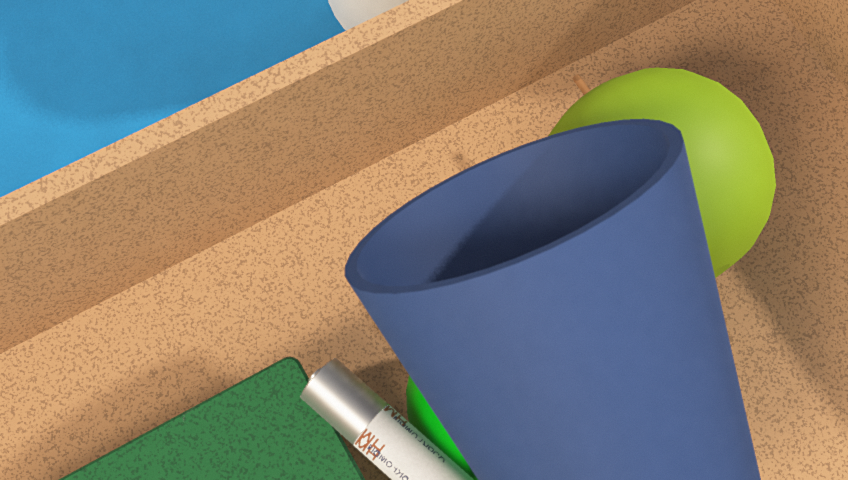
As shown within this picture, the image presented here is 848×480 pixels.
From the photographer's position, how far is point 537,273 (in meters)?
0.231

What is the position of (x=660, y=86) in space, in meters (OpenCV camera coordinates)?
(0.066, -0.043, 0.337)

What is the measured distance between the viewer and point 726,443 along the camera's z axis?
0.861 feet

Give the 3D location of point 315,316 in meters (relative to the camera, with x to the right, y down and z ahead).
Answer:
(-0.034, 0.024, 0.382)

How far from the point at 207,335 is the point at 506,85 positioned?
0.127m

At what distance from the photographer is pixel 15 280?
1.129 feet

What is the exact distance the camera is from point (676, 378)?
0.249m

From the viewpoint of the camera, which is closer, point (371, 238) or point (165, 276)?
point (371, 238)

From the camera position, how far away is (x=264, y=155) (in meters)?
0.358

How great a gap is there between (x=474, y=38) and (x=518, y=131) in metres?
0.051

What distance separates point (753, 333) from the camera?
379 mm

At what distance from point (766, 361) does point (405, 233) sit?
0.466 feet

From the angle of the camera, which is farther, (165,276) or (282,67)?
(165,276)

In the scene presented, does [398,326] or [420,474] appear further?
[420,474]

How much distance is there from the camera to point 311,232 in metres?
0.393

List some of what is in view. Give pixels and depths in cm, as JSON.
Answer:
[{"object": "battery", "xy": [376, 427], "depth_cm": 31.7}]

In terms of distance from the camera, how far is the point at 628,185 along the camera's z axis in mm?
290

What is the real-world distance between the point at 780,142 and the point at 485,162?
0.475 ft
